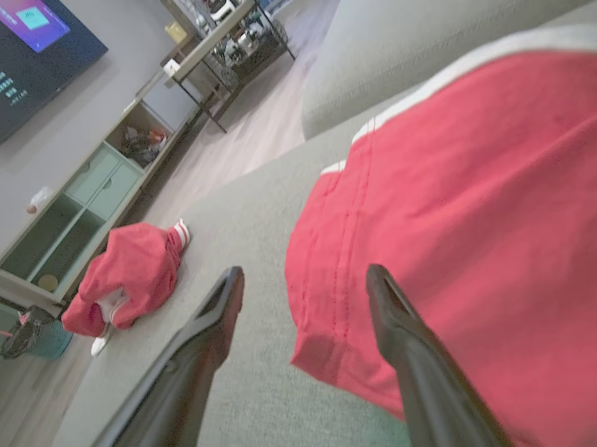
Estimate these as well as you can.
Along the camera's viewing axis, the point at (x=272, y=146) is 1389 millimetres out.
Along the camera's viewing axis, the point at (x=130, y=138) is 2300 millimetres out.
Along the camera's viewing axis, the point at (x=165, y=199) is 2020 millimetres out.
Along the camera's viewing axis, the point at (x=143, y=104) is 2174 millimetres out.
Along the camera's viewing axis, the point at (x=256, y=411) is 182 millimetres out.
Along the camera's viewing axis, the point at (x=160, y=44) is 2660 millimetres out.
